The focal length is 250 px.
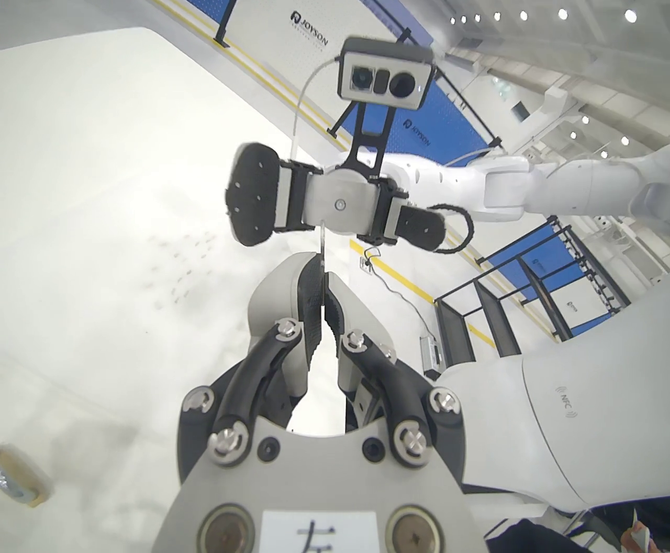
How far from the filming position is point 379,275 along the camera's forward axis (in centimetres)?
202.2

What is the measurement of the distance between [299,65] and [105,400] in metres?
2.91

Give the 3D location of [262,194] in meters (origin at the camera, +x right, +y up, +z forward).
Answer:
(-0.042, 0.054, 0.163)

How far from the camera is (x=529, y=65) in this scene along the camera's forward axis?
384.4 centimetres

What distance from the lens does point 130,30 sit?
433 mm

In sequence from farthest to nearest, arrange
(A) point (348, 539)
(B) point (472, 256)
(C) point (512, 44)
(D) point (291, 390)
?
(C) point (512, 44)
(B) point (472, 256)
(D) point (291, 390)
(A) point (348, 539)

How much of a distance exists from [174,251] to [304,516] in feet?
0.99

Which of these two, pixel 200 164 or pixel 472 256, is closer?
pixel 200 164

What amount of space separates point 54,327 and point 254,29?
2991 millimetres

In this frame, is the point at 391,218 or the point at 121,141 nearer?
the point at 391,218

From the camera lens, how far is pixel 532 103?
3.74 m

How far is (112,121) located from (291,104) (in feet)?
8.47

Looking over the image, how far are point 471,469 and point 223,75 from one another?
9.302 ft

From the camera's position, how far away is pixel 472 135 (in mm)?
2418

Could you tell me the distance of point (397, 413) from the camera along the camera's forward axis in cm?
6.6

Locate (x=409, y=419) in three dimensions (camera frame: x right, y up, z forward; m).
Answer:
(0.022, -0.037, 0.065)

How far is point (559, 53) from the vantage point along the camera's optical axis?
130.87 inches

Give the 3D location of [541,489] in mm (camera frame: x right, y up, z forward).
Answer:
(279, -277, 292)

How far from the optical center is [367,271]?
6.409 feet

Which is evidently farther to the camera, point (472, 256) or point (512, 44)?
point (512, 44)

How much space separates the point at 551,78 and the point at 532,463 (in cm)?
567.0

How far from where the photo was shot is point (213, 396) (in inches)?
2.83

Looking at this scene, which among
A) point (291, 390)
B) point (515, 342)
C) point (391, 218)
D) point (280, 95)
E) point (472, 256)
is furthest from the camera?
point (472, 256)
